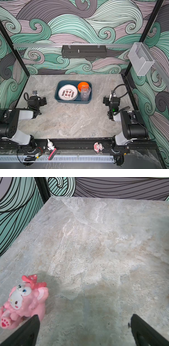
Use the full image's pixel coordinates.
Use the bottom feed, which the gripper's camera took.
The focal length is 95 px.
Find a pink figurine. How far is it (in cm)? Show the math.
Position in the image: (23, 301)
Edges: (9, 295), (43, 316)
Size in the image = √((43 − 9)² + (316 − 295)²) = 40 px
Actual size ≈ 5.5 cm
Depth = focal length × actual size / size in the image = 95 × 5.5 / 40 = 13.1 cm
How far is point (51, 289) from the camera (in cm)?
17.1
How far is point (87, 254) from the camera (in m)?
0.210
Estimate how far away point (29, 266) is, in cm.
20.1
